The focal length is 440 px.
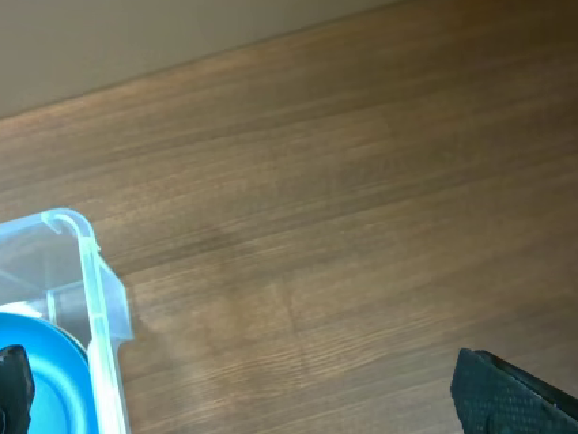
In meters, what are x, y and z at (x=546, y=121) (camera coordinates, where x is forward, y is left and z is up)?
(0.514, -0.287, 0.107)

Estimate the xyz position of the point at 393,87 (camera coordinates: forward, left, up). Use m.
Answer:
(0.524, -0.122, 0.151)

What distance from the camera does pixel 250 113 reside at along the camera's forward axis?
19.87 inches

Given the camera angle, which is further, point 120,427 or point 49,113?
point 49,113

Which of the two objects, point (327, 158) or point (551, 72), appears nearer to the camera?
point (327, 158)

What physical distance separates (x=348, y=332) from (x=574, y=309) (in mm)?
215

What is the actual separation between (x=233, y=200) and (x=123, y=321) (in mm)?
163

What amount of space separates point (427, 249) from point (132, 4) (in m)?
0.386

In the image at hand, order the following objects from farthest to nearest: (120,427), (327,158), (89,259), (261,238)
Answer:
(327,158) → (261,238) → (89,259) → (120,427)

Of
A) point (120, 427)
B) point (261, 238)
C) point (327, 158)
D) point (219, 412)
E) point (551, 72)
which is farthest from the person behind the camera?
point (551, 72)

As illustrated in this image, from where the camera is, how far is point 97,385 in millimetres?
272

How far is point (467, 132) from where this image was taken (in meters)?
0.505

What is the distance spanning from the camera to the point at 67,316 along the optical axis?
41.3cm

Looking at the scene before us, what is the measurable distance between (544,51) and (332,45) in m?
0.254

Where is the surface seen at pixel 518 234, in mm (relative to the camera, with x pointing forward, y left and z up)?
(464, -231, -18)

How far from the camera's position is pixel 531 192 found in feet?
1.580

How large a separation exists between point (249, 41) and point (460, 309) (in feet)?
1.261

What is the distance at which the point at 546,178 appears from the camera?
488 millimetres

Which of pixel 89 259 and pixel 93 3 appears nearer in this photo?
pixel 89 259

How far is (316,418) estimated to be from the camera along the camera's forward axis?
1.298 ft

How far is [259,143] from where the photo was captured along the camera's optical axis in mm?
491

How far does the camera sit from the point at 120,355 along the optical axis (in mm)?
407

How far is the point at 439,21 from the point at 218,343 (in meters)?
0.469
